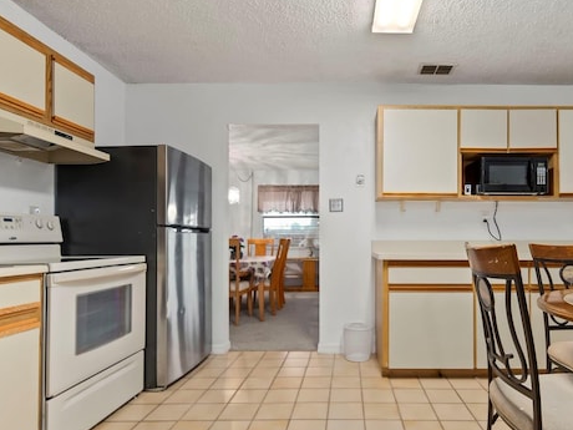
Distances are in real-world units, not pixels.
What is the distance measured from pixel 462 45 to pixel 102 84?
2657 mm

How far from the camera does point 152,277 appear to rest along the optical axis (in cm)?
258

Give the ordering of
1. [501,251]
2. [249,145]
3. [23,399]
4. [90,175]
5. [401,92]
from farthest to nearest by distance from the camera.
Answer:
[249,145], [401,92], [90,175], [23,399], [501,251]

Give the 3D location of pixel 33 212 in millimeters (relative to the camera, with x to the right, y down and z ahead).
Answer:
(-1473, -11, 2462)

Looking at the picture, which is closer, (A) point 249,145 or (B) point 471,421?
(B) point 471,421

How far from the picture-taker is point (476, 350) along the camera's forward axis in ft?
8.54

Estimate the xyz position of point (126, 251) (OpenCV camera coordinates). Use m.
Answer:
(-1.00, 0.23, 2.60)

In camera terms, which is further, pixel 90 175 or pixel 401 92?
pixel 401 92

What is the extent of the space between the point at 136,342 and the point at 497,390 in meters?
2.01

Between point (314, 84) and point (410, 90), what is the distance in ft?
2.65

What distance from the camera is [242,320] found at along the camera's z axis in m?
4.62

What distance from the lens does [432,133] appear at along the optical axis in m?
2.96

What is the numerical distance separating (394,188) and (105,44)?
88.4 inches

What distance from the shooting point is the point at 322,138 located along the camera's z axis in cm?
337

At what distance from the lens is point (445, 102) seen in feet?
10.7

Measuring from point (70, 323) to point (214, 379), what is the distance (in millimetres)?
1180

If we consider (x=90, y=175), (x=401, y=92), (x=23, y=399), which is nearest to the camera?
(x=23, y=399)

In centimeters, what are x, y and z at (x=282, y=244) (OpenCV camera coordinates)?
(-4, 39, 520)

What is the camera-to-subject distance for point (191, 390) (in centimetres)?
258

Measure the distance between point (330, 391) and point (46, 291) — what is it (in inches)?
66.0

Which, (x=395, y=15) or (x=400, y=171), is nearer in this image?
(x=395, y=15)

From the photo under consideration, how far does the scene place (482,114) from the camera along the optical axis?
9.62 ft

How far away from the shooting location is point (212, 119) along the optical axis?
349 cm
